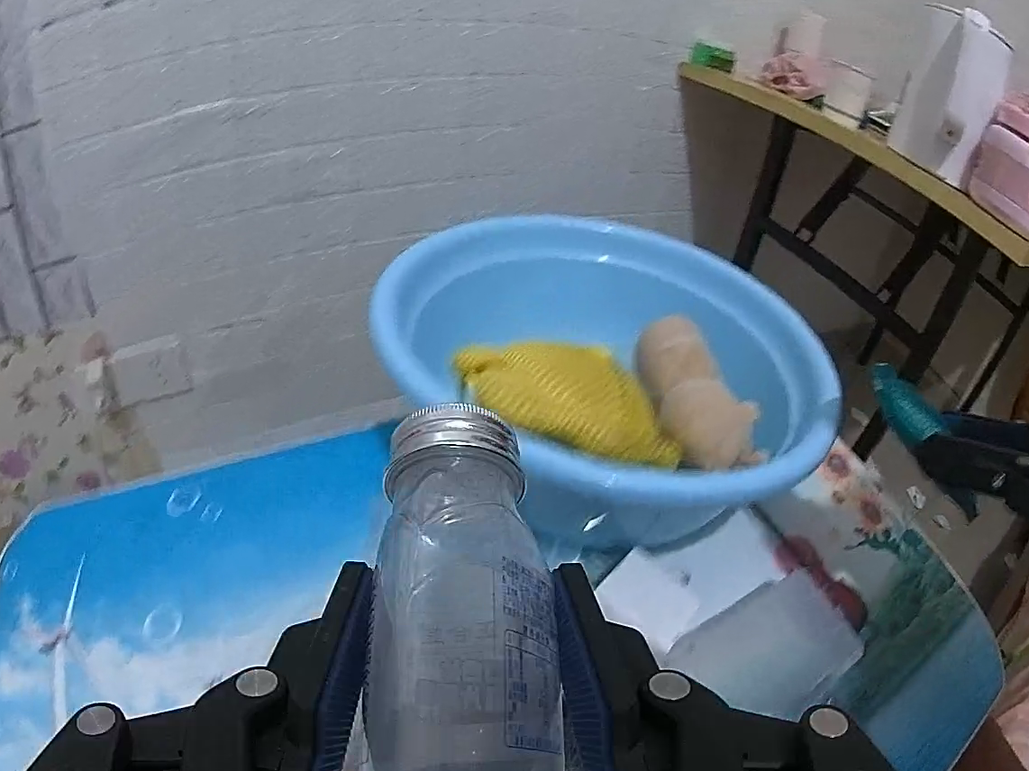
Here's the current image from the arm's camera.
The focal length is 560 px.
| true length of the yellow knitted cloth | 93 millimeters. |
